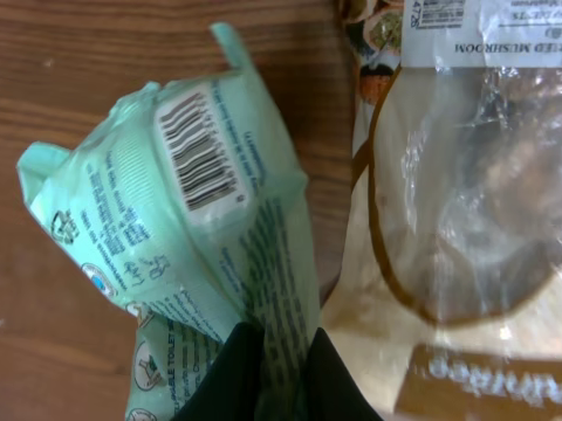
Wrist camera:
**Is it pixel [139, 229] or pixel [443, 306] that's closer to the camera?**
pixel [139, 229]

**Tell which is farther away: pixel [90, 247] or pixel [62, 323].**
pixel [62, 323]

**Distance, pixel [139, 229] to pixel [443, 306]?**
5 inches

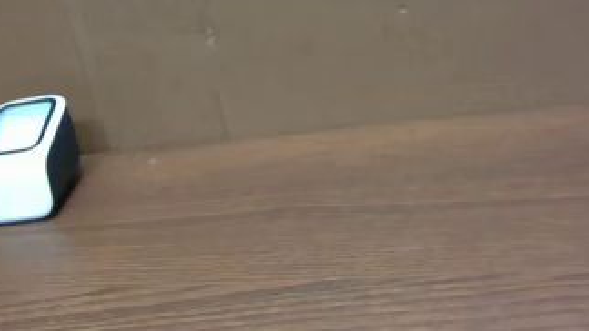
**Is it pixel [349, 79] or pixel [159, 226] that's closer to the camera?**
pixel [159, 226]

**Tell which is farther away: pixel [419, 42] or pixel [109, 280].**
pixel [419, 42]

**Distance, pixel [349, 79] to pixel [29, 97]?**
15 inches

